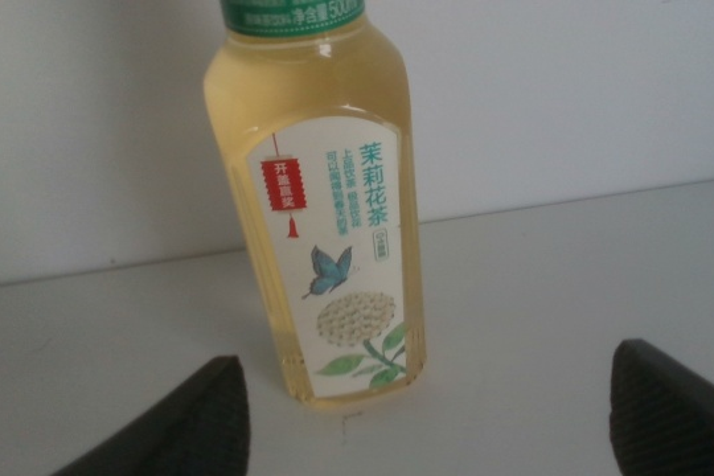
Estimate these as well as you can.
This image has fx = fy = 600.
### State the gripper-frame displacement from the fingertips to the yellow bottle.
[A] 3.3 cm to the left / 0.2 cm up / 9.4 cm forward
[B] 3.3 cm to the right / 0.2 cm up / 9.4 cm forward
A

